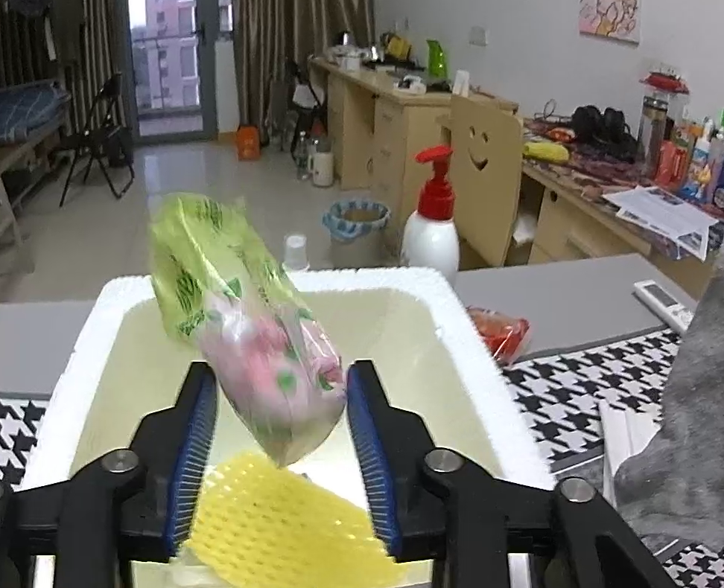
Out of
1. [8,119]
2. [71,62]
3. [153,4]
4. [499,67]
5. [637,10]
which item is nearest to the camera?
[637,10]

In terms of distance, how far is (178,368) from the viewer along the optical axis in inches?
8.72

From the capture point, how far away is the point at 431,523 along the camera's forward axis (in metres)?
0.072

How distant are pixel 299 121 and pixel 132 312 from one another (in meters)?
3.067

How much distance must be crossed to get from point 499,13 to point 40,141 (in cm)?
277.3

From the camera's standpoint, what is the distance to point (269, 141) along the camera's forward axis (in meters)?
3.480

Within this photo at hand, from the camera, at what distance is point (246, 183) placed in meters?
2.815

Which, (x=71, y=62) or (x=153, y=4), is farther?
(x=153, y=4)

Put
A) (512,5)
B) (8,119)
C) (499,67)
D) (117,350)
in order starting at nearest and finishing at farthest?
(117,350), (512,5), (499,67), (8,119)

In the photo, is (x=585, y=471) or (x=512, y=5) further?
(x=512, y=5)

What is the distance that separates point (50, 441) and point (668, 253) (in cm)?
87.5

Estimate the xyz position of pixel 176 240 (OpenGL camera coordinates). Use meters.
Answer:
(-0.044, 0.013, -0.102)

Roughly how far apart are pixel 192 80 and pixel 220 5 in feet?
2.273

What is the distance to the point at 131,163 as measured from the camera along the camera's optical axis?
9.639 feet

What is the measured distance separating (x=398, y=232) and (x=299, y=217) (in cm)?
63.3

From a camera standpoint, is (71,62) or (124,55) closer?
(71,62)

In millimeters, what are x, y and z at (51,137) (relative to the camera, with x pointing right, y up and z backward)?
(-2219, 1125, -2630)

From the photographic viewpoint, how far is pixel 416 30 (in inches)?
103.64

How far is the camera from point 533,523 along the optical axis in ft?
0.231

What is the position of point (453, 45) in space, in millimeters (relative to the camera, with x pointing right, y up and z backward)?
(561, 1350, -2250)

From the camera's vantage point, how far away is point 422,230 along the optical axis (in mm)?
335

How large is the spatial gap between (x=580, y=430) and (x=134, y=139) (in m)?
3.945

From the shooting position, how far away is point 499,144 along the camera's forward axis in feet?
3.599
